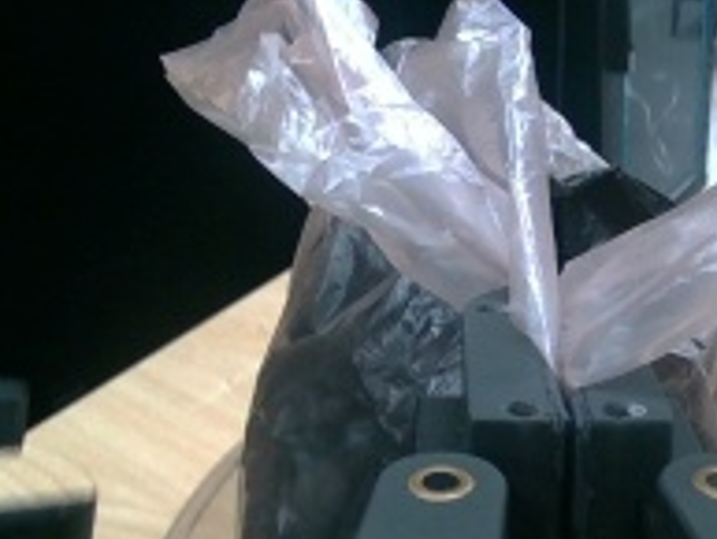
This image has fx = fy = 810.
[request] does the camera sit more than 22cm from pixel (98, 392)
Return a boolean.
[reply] true
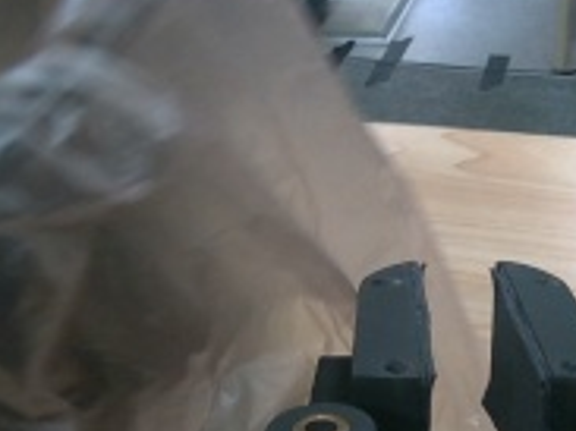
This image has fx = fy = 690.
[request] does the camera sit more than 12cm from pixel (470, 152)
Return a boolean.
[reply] true
